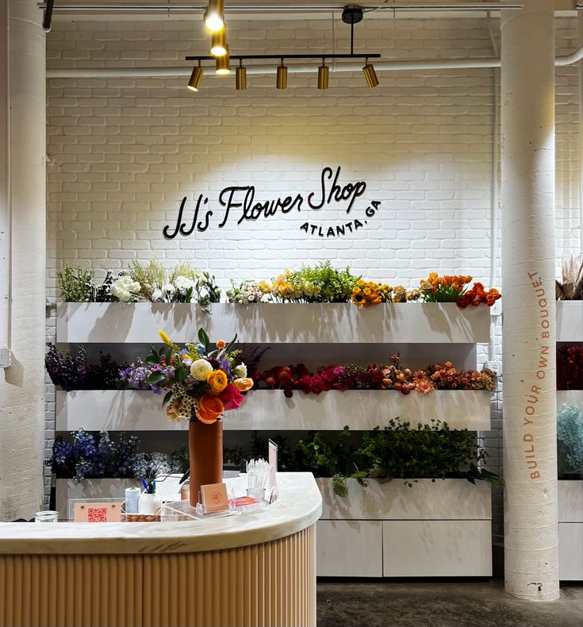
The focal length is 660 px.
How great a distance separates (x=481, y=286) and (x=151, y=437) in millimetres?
2958

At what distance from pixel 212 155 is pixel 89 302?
177cm

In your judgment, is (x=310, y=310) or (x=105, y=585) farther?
(x=310, y=310)

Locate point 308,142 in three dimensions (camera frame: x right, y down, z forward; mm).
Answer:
(148, -1516, 5836)

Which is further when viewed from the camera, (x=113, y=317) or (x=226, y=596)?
(x=113, y=317)

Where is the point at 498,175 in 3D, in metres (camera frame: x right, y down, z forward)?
(1.81, -1.21, 5.76)

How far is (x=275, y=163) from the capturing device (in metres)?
5.83

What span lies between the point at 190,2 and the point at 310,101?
4.26 ft

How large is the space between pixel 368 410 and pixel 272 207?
6.59 ft

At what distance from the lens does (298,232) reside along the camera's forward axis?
19.1ft

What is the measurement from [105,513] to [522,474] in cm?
312

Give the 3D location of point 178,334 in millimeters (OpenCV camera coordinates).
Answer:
(-867, 161, 5027)

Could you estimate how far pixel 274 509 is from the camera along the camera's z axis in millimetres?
2834

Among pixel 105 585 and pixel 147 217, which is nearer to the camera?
pixel 105 585

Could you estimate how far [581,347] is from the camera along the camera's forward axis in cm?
527

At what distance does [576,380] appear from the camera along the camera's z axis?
512 cm

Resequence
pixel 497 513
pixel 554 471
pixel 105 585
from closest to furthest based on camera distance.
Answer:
1. pixel 105 585
2. pixel 554 471
3. pixel 497 513

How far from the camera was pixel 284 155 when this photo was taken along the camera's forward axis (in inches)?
230

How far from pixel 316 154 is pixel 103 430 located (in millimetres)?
2950

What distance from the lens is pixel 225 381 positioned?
2877 millimetres

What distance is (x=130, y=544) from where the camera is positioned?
246 centimetres

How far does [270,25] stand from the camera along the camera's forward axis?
5852mm

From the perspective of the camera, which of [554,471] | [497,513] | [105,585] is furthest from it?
[497,513]
